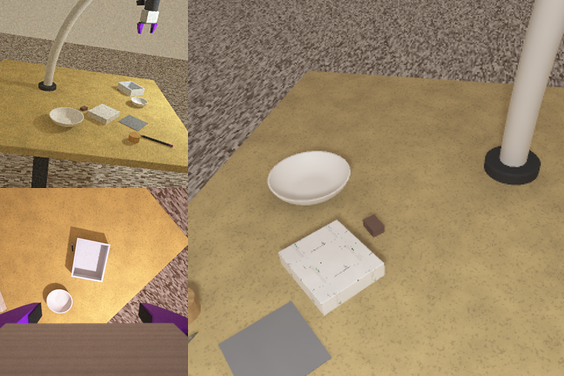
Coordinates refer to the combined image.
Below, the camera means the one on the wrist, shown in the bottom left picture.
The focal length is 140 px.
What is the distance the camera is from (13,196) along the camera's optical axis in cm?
39.1

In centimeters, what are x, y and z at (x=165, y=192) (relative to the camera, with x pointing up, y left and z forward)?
(67.1, -53.3, 104.3)

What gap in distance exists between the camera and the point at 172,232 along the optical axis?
43.5 cm

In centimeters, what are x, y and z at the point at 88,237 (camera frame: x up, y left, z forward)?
(13.7, 1.7, 42.7)

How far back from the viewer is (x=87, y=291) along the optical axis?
0.470 m

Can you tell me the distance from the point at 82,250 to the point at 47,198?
0.174m

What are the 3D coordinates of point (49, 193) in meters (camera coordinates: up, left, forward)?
(0.251, 0.125, 0.392)

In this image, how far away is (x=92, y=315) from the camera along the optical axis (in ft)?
1.620

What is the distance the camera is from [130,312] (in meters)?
1.279

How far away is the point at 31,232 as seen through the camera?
41.6cm

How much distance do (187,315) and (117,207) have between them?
4.370 ft

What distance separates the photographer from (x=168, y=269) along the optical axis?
1.193 metres

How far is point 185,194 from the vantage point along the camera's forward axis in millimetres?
1052

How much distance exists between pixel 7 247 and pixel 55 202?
19.8 centimetres

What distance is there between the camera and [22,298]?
0.466 metres

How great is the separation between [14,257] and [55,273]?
0.444ft

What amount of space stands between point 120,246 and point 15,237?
1.054ft
